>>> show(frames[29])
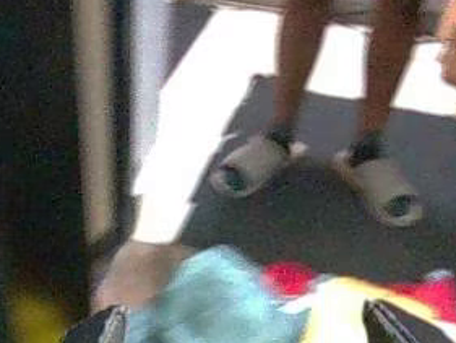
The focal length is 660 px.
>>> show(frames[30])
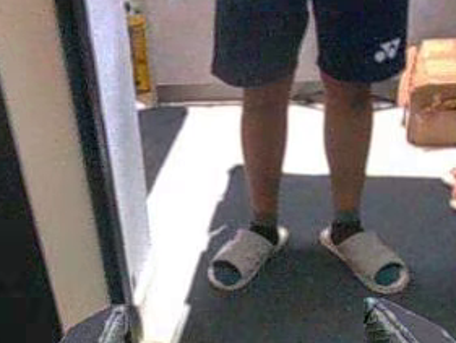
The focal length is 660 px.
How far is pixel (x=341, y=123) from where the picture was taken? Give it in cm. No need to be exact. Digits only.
140
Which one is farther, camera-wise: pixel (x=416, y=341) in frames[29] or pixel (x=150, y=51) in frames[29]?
pixel (x=150, y=51) in frames[29]
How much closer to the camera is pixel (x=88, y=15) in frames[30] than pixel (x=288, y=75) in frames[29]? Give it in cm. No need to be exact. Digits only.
34
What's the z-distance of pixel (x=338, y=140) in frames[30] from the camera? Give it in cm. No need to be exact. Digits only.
142
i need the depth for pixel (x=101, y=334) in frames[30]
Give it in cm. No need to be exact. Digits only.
9
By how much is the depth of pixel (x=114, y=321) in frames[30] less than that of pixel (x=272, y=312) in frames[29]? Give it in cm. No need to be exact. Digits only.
14
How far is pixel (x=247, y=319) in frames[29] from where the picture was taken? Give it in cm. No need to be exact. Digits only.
24
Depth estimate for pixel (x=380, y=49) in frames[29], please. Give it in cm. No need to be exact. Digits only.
134
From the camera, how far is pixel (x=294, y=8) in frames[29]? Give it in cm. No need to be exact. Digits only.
130
